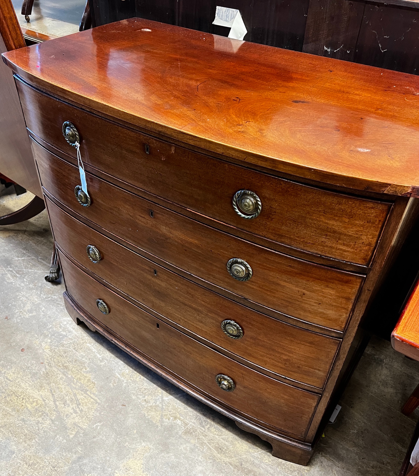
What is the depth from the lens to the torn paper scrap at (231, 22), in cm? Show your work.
Edge pixels: (212, 23), (246, 30)
Real size parallel to the image plane ≈ 11.4 cm
Size in the image = sqrt((246 - 212)^2 + (30 - 23)^2) = 35 px
Focal length ≈ 420 px
Depth = focal length * real size / size in the image = 420 * 11.4 / 35 = 136.8 cm
